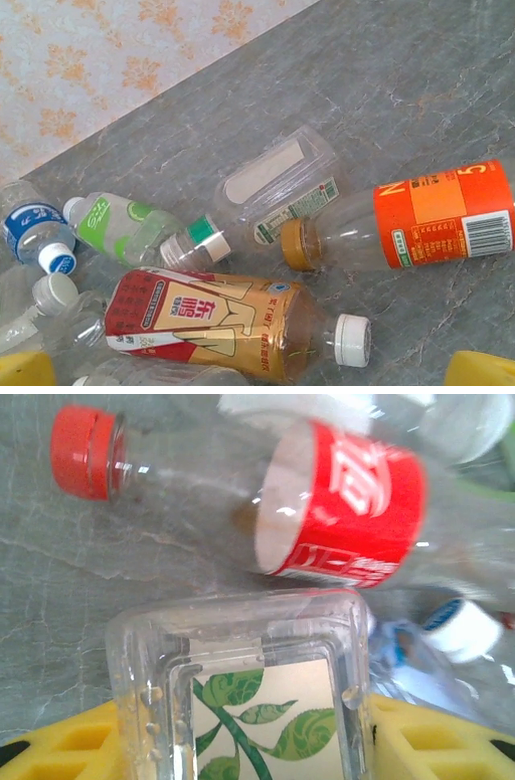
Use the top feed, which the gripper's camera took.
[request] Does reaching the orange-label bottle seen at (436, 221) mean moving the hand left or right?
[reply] Right
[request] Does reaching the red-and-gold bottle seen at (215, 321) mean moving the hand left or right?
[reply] Left
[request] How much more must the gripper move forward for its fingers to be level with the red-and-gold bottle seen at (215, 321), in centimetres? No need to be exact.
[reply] 13 cm
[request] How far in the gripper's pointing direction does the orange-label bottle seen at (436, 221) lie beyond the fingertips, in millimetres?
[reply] 144 mm
